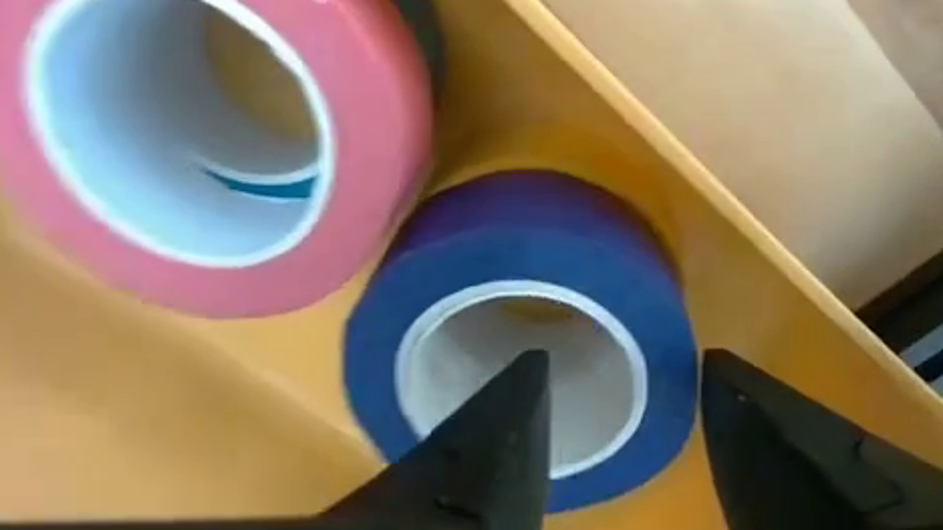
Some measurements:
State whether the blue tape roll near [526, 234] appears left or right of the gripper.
The answer is left.
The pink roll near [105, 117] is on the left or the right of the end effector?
I'm going with left.
